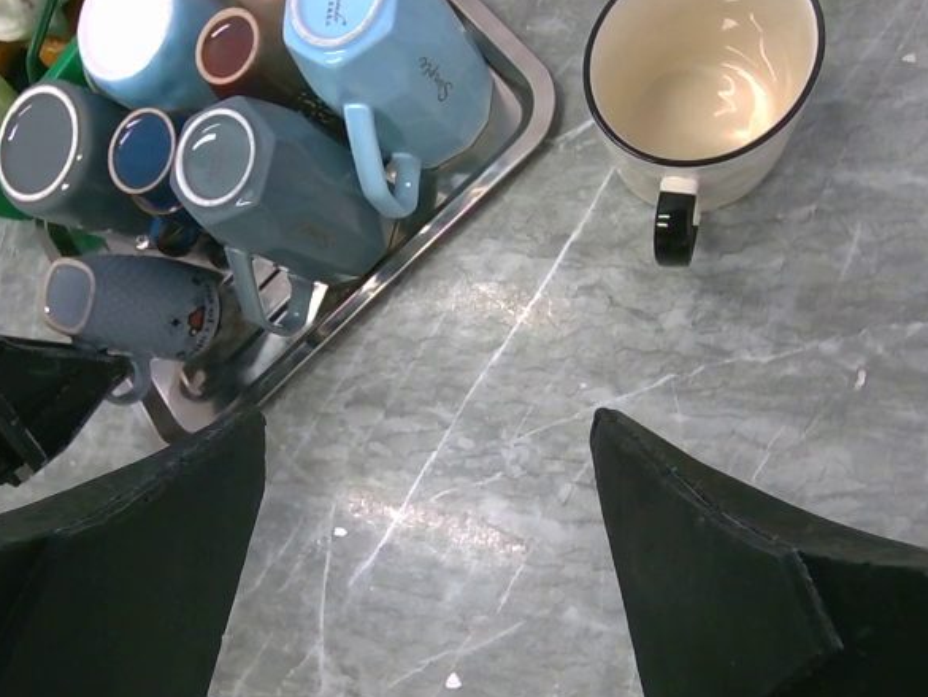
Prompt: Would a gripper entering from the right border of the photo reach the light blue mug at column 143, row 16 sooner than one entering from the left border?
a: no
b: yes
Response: a

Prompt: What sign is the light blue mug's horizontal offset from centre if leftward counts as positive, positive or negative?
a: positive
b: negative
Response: a

